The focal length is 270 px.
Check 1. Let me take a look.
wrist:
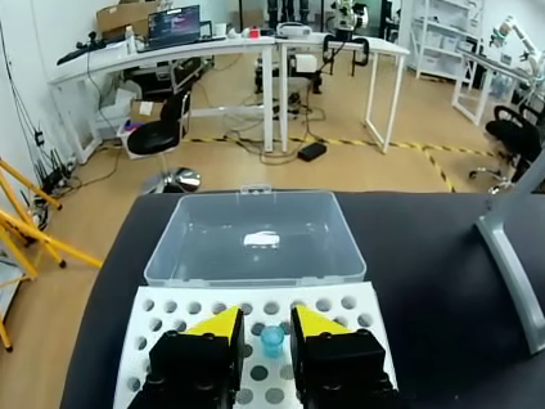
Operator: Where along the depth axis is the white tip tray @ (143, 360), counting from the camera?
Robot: Around 0.10 meters.
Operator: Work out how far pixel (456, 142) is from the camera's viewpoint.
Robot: Around 1.99 meters.
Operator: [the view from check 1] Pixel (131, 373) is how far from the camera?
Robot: Around 0.10 meters.
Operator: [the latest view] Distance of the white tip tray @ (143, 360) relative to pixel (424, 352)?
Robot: Around 0.19 meters.
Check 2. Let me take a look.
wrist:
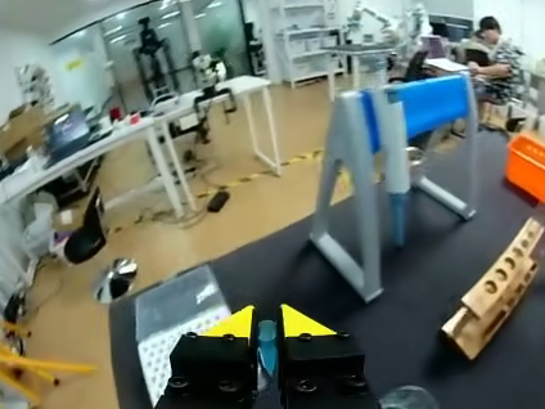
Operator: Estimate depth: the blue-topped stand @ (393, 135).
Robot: Around 0.27 meters.
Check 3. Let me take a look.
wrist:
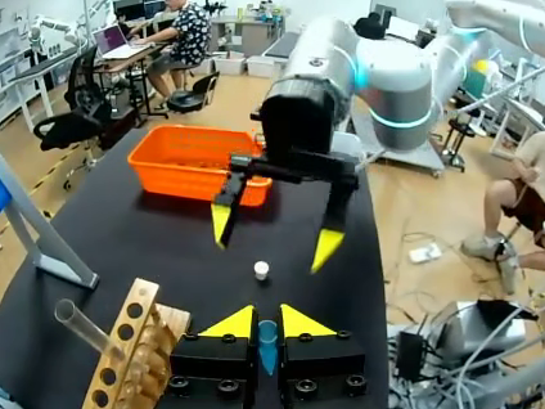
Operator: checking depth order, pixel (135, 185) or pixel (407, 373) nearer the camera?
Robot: Pixel (135, 185).
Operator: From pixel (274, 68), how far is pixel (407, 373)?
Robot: Around 3.48 meters.
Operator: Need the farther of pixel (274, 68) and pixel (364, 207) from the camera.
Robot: Pixel (274, 68).
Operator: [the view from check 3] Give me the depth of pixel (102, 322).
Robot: Around 0.34 meters.
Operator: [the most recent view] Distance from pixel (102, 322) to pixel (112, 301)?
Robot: Around 0.04 meters.
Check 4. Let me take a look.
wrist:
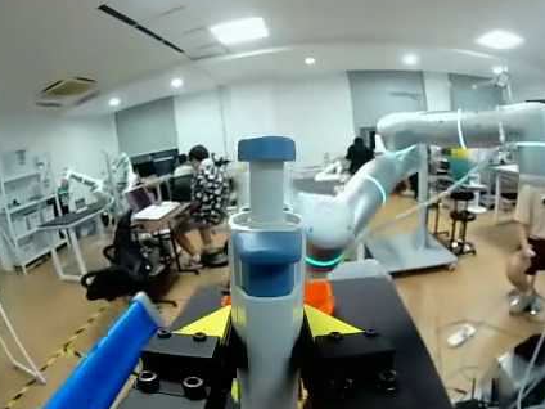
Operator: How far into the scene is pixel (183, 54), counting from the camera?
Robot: Around 3.27 meters.
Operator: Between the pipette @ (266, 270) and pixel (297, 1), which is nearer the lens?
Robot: The pipette @ (266, 270).
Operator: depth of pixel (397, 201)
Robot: Around 4.55 meters.
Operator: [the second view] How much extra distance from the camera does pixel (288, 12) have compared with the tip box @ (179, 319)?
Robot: Around 3.47 meters.
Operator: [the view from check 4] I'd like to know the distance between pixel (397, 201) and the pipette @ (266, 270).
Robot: Around 5.01 meters.
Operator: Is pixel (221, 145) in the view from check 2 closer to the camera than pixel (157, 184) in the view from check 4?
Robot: Yes.
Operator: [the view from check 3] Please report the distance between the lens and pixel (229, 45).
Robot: Around 3.39 meters.
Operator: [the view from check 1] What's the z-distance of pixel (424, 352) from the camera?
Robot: Around 0.16 meters.
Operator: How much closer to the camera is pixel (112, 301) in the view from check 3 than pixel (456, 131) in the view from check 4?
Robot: 0.16 meters.
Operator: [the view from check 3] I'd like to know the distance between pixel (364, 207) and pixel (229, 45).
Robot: Around 3.70 meters.
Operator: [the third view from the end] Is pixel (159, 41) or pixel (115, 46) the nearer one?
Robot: Pixel (159, 41).
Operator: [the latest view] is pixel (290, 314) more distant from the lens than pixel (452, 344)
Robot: No.
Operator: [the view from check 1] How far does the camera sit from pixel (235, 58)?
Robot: Around 3.95 meters.
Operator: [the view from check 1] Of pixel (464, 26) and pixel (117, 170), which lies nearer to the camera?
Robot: Pixel (117, 170).
